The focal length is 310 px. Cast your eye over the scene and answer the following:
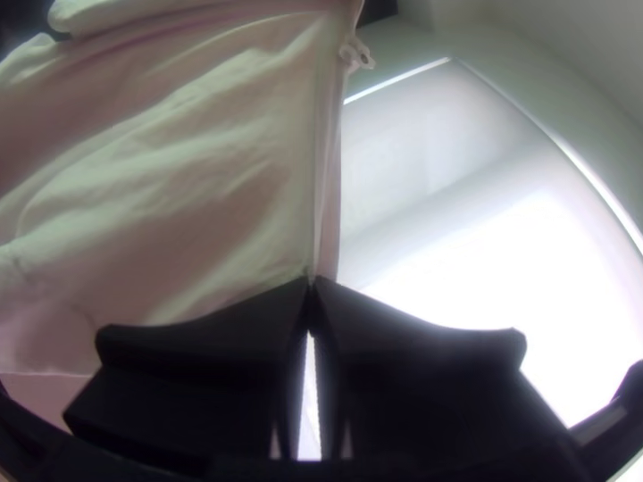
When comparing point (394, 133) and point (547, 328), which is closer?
point (547, 328)

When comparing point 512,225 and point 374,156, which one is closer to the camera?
point 512,225

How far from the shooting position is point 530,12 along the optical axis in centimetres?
95.3

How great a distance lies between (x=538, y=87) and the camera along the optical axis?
2.875 ft

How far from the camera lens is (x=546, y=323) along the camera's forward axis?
582mm

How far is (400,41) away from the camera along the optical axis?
4.087ft

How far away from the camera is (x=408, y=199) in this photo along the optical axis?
0.857 metres

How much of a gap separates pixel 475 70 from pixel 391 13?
80.6 centimetres

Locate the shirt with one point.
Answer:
[179, 197]

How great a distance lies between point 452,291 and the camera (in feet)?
2.330

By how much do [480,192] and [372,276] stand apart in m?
0.395

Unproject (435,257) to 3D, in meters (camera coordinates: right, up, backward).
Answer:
(0.295, -0.048, -0.760)

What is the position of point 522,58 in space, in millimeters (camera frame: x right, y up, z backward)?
(919, 779, -968)

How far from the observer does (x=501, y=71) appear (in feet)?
3.190

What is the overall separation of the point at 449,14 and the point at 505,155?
1013mm

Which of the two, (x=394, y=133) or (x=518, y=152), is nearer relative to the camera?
(x=518, y=152)

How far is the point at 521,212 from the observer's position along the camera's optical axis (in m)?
0.723

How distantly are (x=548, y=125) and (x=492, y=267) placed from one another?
58.7cm
